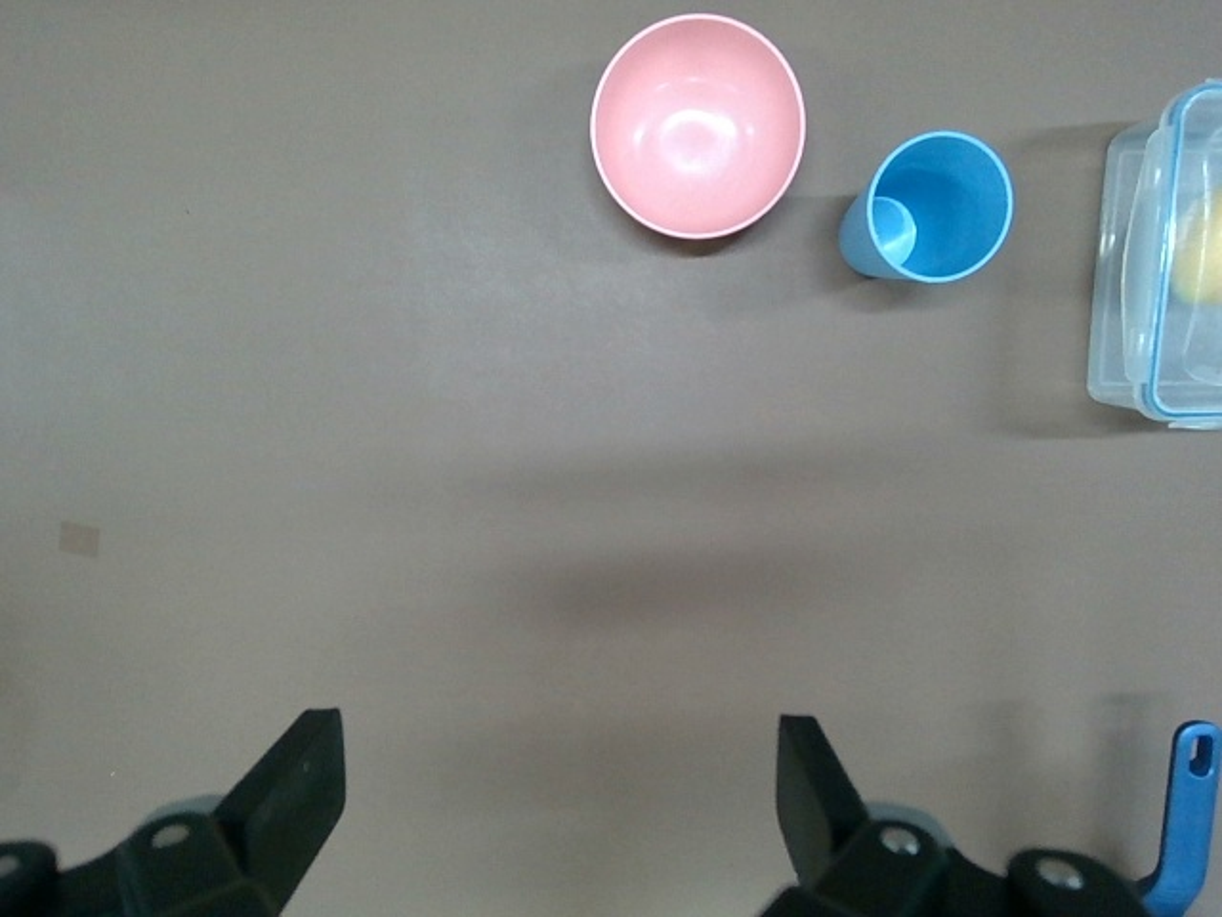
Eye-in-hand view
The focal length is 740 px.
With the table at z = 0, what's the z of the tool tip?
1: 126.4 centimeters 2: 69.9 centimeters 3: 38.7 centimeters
3
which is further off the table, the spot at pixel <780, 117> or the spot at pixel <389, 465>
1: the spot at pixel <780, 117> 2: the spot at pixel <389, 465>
1
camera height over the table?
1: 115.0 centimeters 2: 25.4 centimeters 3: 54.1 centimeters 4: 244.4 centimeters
3
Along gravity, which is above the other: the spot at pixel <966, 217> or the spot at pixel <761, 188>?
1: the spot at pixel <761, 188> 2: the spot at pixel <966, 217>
2
